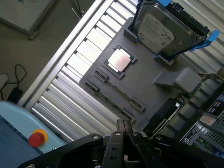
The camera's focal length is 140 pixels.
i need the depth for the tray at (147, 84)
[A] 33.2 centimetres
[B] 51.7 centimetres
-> A
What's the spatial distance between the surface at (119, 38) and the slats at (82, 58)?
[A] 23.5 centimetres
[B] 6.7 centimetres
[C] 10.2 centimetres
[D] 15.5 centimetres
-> C
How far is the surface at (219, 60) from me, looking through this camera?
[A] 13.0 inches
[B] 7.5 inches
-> A
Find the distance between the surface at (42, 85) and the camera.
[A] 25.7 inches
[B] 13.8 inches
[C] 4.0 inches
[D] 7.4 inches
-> B
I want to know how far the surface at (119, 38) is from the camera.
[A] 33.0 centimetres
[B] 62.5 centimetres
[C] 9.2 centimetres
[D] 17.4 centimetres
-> A
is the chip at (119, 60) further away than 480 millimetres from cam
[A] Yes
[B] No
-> B
